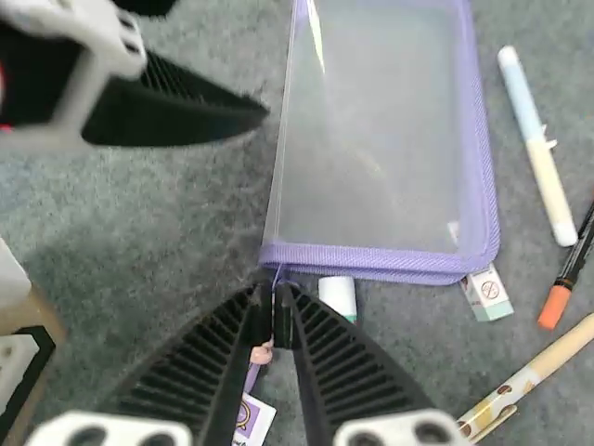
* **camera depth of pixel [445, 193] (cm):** 26
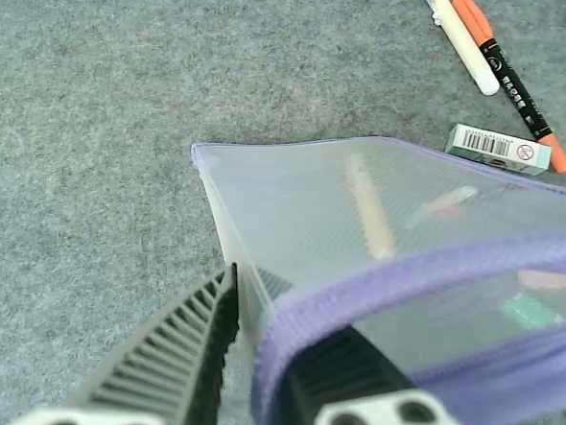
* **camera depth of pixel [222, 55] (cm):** 31
